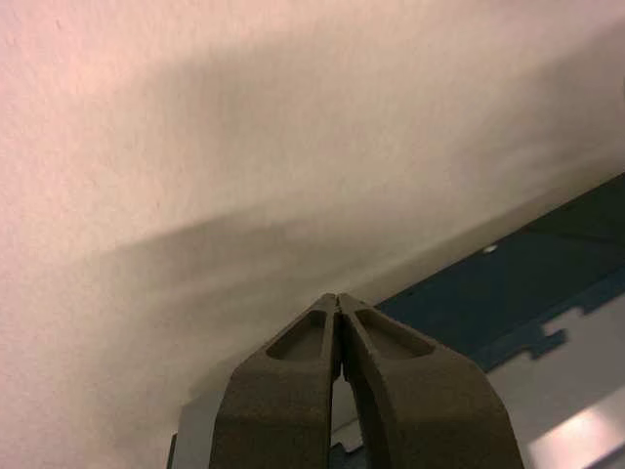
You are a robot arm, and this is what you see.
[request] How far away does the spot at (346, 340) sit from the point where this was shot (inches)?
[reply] 4.8
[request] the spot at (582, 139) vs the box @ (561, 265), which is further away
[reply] spot at (582, 139)
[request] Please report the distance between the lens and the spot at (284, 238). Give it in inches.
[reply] 8.4
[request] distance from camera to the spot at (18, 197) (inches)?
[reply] 7.3
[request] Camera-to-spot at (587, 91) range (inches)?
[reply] 9.5
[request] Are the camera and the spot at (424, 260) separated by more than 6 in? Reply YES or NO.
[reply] YES.
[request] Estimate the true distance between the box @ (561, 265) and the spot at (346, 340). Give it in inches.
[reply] 4.4
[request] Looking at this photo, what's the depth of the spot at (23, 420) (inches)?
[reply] 7.7
